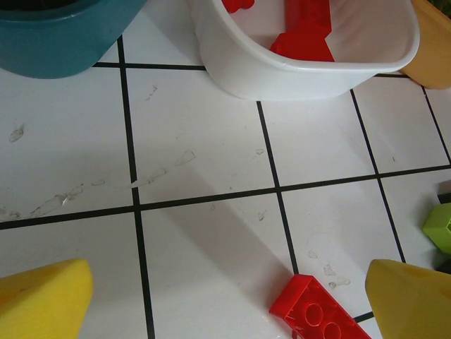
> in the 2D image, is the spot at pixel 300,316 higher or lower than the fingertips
The spot at pixel 300,316 is lower in the 2D image.
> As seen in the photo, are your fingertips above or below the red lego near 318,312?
The fingertips appear above the red lego near 318,312 in the photo.
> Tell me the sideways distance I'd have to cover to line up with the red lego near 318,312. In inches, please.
My estimate is 2.2 in to the right.
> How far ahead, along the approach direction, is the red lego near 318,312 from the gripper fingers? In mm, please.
Around 44 mm to go.
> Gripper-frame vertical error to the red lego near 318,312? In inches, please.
You'd move 3.1 in down.
